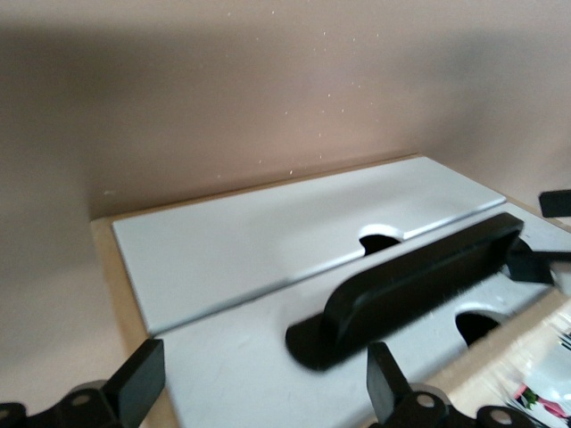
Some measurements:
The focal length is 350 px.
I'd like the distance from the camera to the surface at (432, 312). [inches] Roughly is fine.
8
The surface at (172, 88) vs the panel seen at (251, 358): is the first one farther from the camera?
Yes.
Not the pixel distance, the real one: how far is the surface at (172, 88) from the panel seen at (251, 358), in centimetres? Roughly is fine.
17
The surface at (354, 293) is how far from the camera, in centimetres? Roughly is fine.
17
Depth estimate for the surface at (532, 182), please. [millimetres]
688
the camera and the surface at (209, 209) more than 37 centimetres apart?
No.
